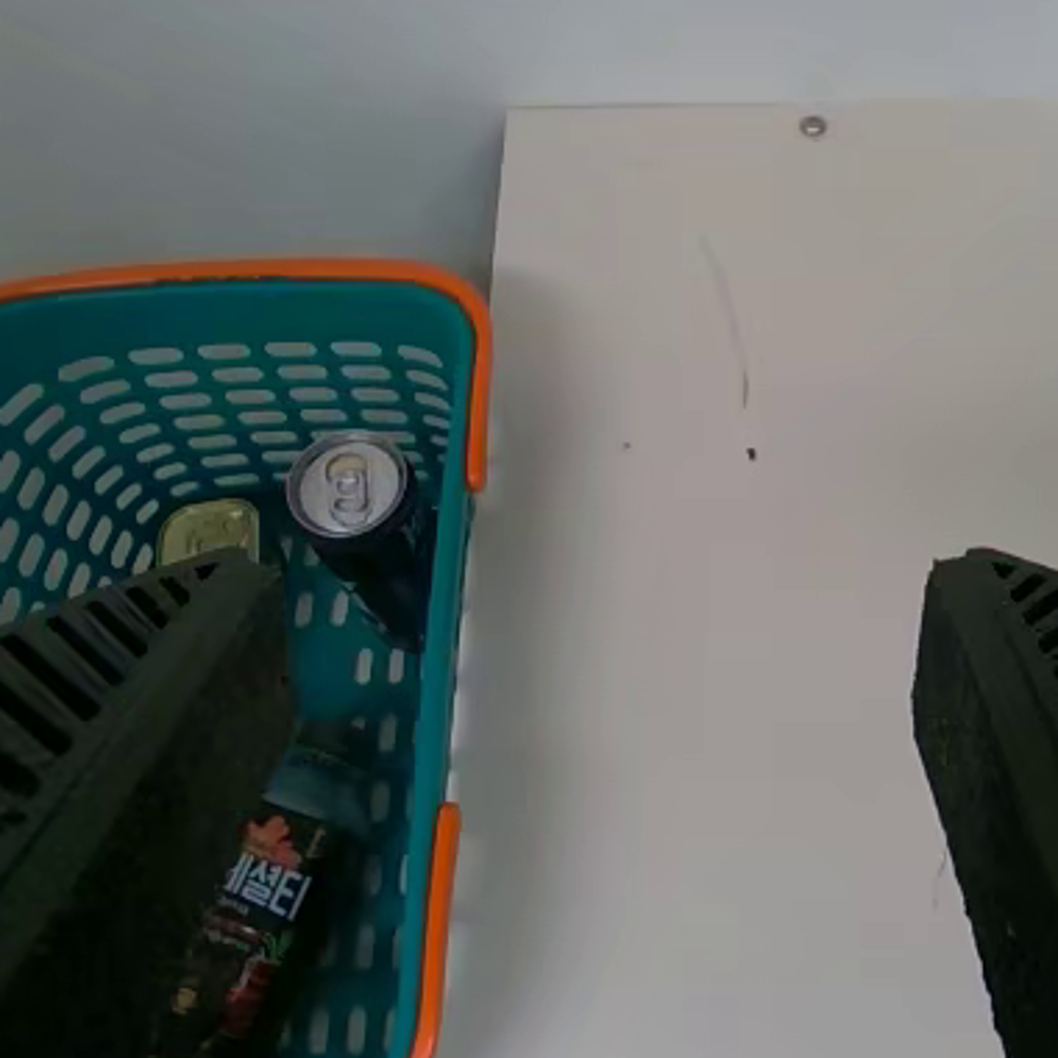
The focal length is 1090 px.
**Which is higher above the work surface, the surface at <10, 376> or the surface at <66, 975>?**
surface at <66, 975>

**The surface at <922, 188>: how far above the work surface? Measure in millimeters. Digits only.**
0

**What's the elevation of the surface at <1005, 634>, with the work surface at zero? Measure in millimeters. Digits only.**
344

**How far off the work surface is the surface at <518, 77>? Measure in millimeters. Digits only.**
24

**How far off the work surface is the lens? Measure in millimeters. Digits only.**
443

